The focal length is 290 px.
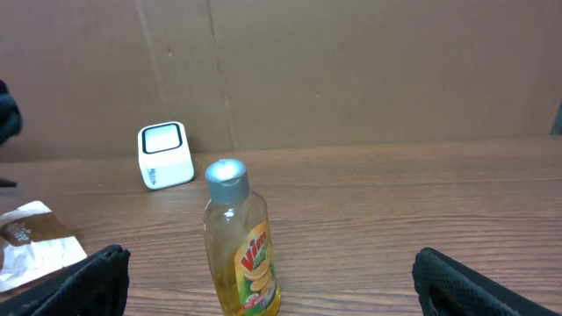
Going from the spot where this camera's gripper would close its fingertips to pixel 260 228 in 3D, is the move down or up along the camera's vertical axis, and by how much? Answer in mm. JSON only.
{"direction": "down", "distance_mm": 24}

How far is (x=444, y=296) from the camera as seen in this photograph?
7.9 centimetres

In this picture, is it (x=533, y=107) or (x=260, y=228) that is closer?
(x=260, y=228)

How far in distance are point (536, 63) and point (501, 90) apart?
2.60 inches

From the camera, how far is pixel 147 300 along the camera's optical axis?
307 mm

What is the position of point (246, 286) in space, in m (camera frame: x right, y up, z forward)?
(-0.028, -0.111, 0.242)

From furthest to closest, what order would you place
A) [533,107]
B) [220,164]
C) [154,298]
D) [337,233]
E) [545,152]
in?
[533,107] → [545,152] → [337,233] → [154,298] → [220,164]

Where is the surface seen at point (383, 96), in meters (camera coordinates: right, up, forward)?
(0.211, 0.120, 0.572)

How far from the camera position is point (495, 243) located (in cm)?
33.1

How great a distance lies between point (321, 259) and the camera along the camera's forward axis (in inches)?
13.29

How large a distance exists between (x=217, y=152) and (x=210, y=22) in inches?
10.86

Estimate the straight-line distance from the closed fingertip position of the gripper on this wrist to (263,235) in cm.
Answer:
14.8

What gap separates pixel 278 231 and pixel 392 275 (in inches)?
5.92

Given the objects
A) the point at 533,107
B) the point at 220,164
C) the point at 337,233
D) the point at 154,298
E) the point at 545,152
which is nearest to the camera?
the point at 220,164

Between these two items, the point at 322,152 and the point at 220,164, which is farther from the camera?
the point at 322,152

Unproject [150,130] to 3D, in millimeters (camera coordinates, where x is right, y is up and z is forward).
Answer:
(-255, 53, 566)

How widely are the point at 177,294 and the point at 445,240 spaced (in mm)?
320

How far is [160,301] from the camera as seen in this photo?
30.4cm

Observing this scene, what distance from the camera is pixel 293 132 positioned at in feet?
2.057

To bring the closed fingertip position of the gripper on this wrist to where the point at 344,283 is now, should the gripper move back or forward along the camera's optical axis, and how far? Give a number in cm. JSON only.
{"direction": "forward", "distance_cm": 20.8}

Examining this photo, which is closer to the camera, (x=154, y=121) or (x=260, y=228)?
(x=260, y=228)

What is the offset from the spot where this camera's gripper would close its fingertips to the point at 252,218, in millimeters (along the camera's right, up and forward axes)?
(-21, -14, 133)

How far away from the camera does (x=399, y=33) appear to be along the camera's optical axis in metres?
0.517

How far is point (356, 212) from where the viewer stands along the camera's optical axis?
1.341ft

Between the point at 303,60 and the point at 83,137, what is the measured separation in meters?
0.561

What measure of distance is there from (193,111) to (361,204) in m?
0.411

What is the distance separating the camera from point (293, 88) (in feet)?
1.912
